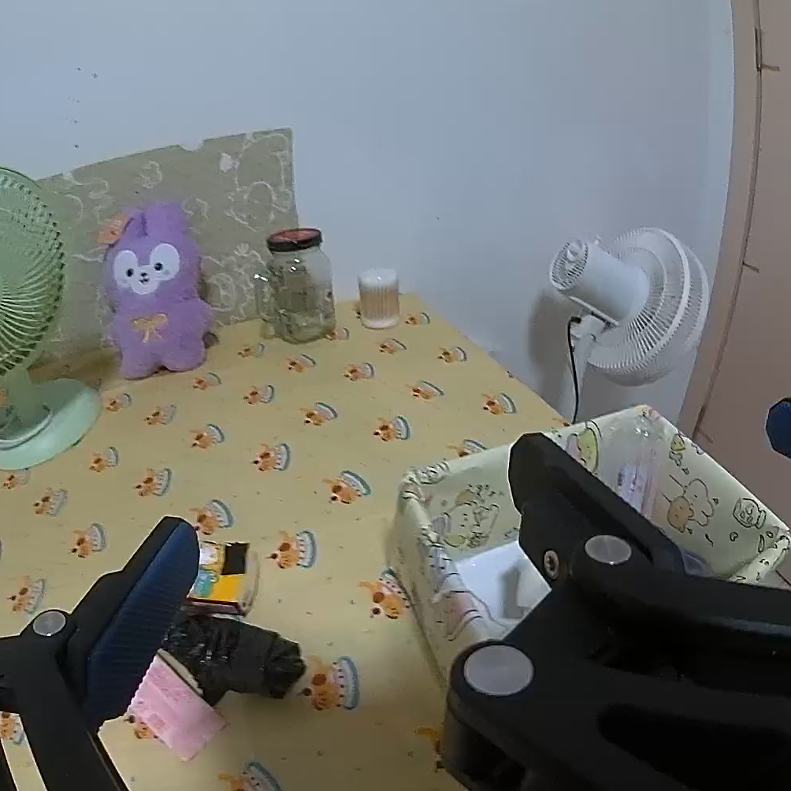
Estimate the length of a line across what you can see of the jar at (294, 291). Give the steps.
Physical size ≈ 15.2 cm
Edge pixels: (290, 229), (298, 343)
Size in the image = √((298 - 290)² + (343 - 229)²) = 114 px
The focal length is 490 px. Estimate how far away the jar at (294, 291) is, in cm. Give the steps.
Depth = focal length · physical size / size in the image = 490 · 15.2 / 114 = 65.3 cm
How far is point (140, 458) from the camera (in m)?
0.442
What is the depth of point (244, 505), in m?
0.390
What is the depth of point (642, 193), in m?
0.887
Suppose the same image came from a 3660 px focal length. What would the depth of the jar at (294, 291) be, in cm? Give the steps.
Depth = focal length · physical size / size in the image = 3660 · 15.2 / 114 = 488.0 cm
